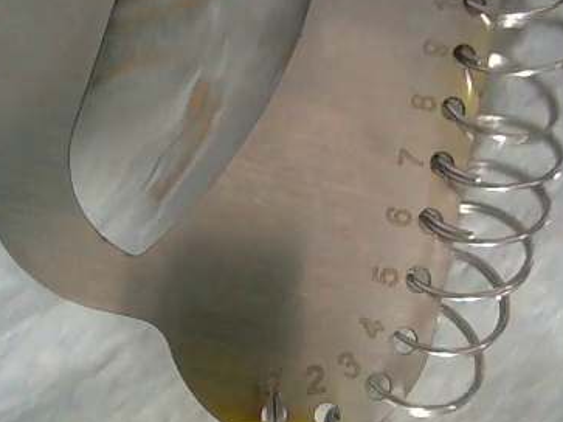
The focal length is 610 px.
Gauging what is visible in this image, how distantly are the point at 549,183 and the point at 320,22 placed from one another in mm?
53

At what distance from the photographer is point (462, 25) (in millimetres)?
115

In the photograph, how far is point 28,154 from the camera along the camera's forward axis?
10.2 centimetres

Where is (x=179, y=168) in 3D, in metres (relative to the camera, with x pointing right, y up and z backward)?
(-0.018, 0.007, -0.106)

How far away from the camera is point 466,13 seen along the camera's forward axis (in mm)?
116

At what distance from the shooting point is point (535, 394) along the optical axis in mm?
114

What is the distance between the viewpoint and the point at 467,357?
4.43 inches

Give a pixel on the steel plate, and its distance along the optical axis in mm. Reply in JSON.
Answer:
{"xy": [227, 280], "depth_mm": 104}

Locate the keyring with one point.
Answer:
[507,168]

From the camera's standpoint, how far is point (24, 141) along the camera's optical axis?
0.334 feet

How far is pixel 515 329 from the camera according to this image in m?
0.114

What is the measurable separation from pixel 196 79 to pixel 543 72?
67mm

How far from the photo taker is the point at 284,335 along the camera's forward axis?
10.5cm

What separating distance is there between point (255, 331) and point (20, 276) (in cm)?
4.1

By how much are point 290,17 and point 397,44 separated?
20 mm

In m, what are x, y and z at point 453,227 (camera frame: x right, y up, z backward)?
(0.031, -0.003, -0.112)
